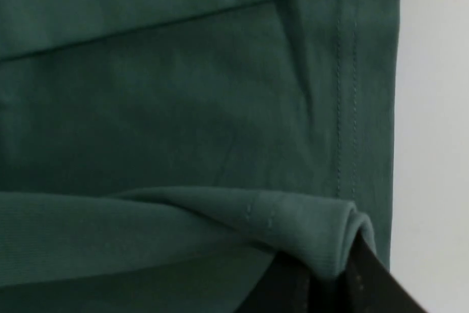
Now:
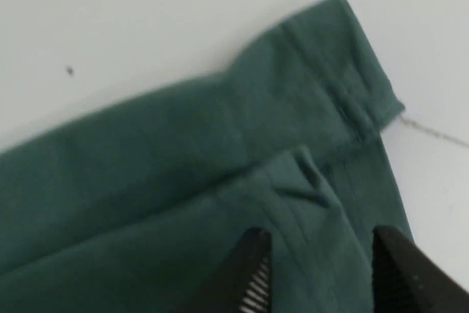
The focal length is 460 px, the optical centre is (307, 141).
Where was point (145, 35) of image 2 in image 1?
out of view
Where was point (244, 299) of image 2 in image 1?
on the gripper
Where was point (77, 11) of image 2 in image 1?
out of view
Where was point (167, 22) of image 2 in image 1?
out of view
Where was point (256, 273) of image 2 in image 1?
on the gripper
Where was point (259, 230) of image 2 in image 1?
on the gripper
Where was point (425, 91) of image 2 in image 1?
out of view
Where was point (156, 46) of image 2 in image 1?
out of view
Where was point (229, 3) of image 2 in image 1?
out of view
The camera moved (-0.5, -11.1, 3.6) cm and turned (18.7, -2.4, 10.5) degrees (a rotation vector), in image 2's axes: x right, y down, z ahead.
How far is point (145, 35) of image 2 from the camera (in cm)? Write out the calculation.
In image 1: out of view, so can't triangulate
Depth ≈ 18.7 cm
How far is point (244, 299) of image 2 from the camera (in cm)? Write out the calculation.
In image 1: it moves with the camera, so can't triangulate
Depth ≈ 8.2 cm
